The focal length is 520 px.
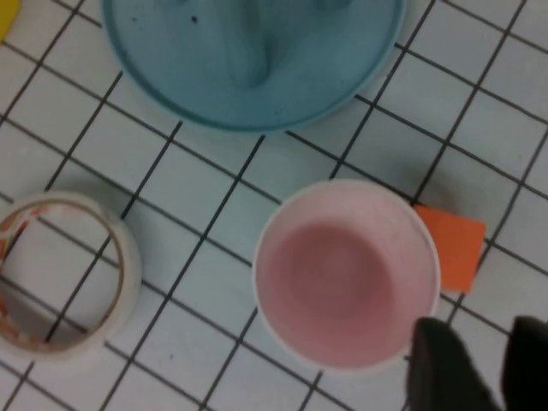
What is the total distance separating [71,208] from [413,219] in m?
0.198

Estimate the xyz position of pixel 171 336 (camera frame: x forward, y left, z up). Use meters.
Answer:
(0.307, 0.057, -0.074)

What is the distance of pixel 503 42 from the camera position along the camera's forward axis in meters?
0.335

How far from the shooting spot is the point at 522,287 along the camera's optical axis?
0.307 meters

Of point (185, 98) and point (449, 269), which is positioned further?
point (185, 98)

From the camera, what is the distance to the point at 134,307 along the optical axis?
31.3 centimetres

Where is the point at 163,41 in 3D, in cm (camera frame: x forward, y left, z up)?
(34.2, 6.8, 11.2)

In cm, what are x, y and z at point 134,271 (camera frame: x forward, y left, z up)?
(30.4, 7.8, -3.5)

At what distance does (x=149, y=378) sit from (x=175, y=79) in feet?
0.612

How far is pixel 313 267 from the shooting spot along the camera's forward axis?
31.0 cm

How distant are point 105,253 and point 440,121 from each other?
0.735 feet

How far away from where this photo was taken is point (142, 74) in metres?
0.337

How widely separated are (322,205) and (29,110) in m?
0.204

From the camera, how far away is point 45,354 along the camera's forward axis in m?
0.295

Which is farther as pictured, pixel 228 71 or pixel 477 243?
pixel 228 71

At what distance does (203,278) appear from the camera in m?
0.314

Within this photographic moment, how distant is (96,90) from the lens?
0.338m

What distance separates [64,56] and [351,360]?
0.264m

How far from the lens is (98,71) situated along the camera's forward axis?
1.117 feet

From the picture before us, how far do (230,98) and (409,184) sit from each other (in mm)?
125
